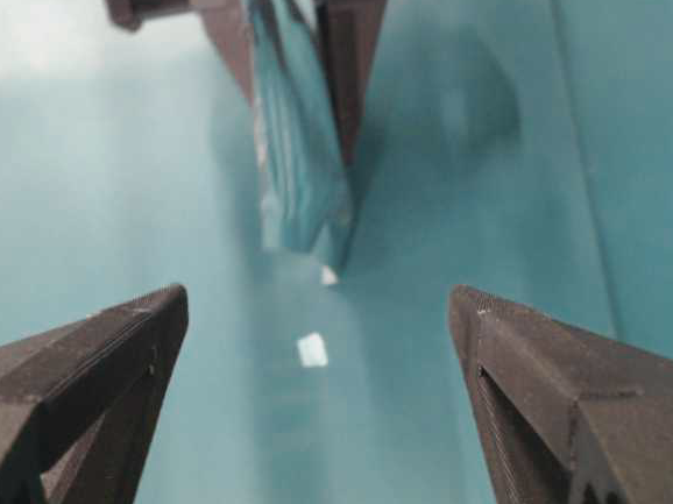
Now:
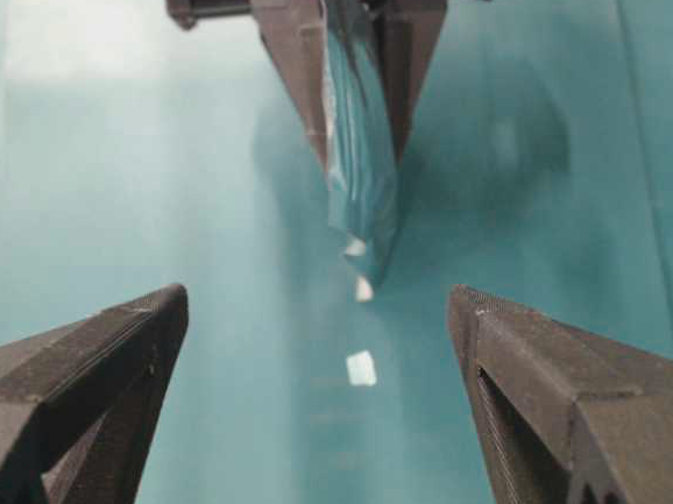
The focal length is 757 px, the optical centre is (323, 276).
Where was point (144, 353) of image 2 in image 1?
on the gripper
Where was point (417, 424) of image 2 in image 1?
[377, 408]
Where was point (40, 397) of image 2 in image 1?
on the gripper
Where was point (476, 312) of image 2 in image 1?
on the gripper
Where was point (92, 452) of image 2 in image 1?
on the gripper
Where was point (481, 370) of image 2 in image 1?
on the gripper
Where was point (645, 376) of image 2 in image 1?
on the gripper
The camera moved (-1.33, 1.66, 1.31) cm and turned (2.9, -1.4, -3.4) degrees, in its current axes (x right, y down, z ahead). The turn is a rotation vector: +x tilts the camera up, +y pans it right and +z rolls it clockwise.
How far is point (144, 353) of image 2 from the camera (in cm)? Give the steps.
Same point in image 1: it moves with the camera, so can't triangulate
Depth by eye ~ 12.9 cm
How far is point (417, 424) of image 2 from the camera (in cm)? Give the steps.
Same point in image 1: (377, 408)
Lens distortion: small
Corrected for the turn = (377, 408) rotated by (-2.9, 1.4, 3.4) degrees = (387, 452)
Disparity in x = 387 - 417 = -30 px
Pixels from centre = 387 - 323 = 64 px
Depth = (focal length * move right - pixels from centre * move ahead) / disparity = (757 * (-1.33) - 64 * 1.31) / (-30) = (-1006.81 - 83.84) / (-30) = -1090.65 / (-30) = 36.4 cm
